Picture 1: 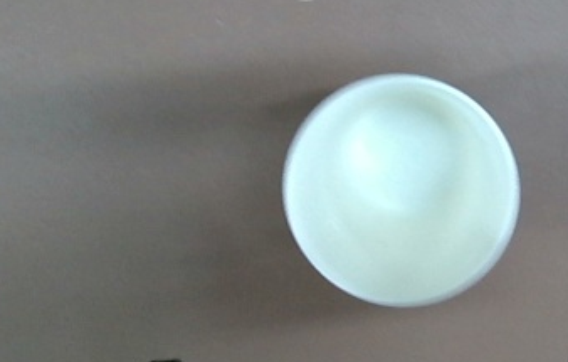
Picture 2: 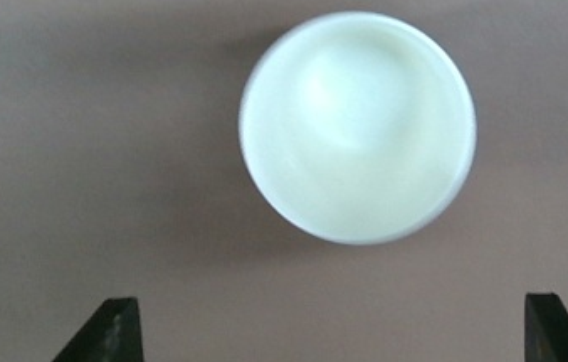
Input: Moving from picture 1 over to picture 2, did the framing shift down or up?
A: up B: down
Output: B
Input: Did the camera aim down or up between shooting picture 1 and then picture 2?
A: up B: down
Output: B
